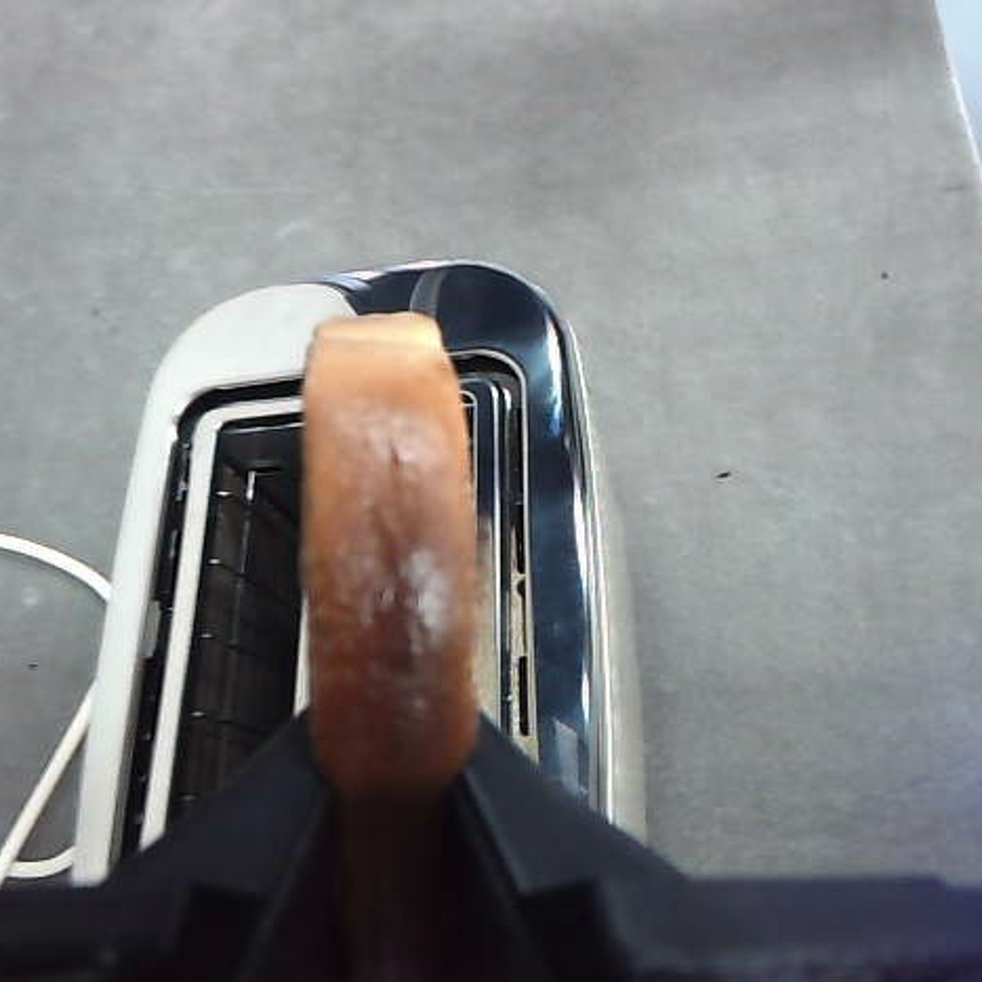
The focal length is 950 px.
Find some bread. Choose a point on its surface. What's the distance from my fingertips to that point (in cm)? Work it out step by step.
Where the fingertips would meet: pixel (389, 699), depth ≈ 13.3 cm
Bread: pixel (387, 568), depth ≈ 9.1 cm
Ahead = object depth − fingertip depth = 9.1 − 13.3 = -4.2 cm
Right of the fingertips ≈ 0.0 cm
Down from the fingertips ≈ -2.1 cm
Total distance = √(ahead² + right² + down²) = √((-4.2)² + 0.0² + (-2.1)²) = 4.7 cm
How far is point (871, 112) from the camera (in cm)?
49.6
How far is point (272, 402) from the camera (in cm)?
32.8
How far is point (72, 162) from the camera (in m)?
0.671
